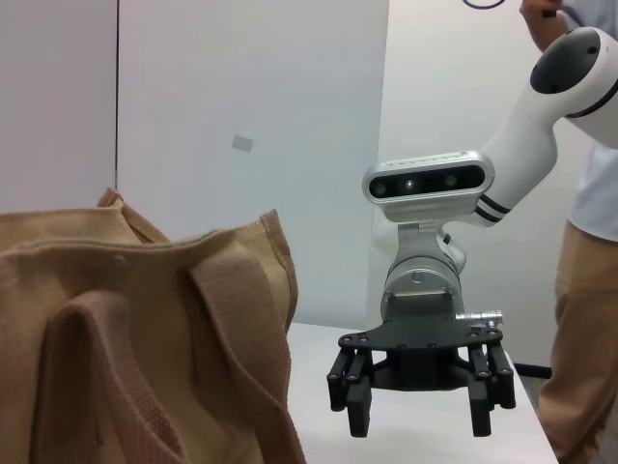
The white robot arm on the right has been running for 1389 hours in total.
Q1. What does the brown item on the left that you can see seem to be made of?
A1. Woven fabric

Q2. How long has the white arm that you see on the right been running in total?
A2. 1389 hours

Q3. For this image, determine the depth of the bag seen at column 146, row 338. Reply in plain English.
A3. Somewhere near 9.9 inches.

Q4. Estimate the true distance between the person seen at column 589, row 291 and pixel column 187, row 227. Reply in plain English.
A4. Approximately 30.5 inches.

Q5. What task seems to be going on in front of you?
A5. Handling a brown bag with robot grippers

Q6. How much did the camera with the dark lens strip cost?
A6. I can't tell its price from the photo.

